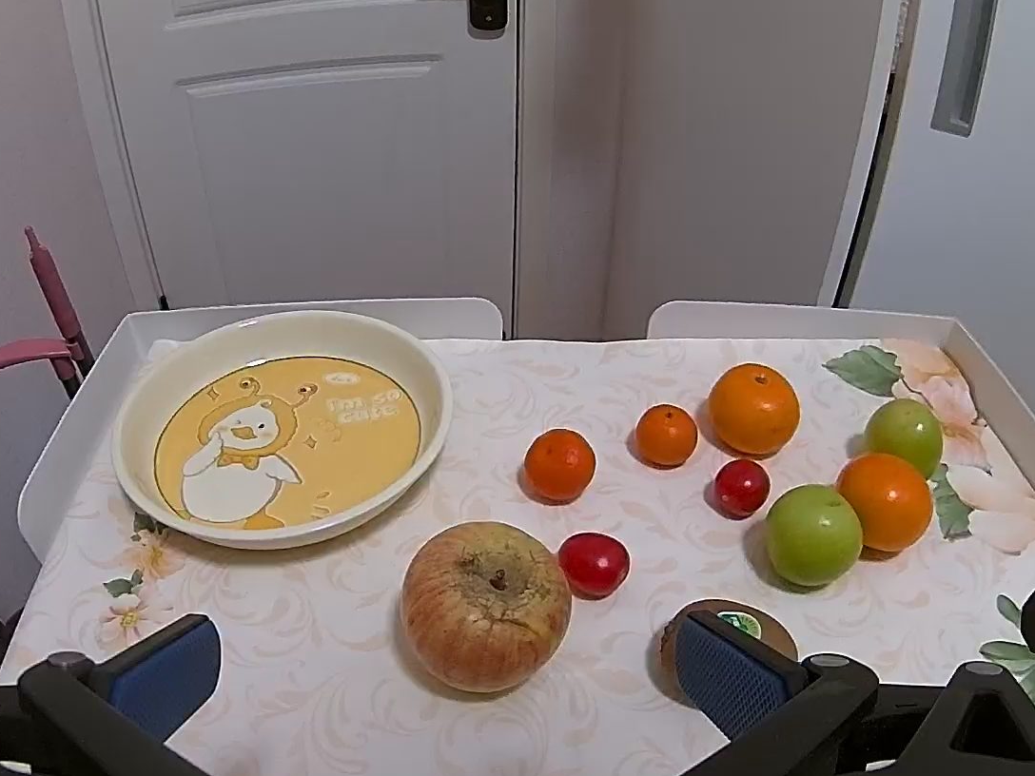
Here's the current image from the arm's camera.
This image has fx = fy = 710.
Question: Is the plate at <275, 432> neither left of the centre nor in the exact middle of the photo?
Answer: No.

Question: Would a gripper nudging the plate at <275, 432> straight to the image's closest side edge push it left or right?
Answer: Left.

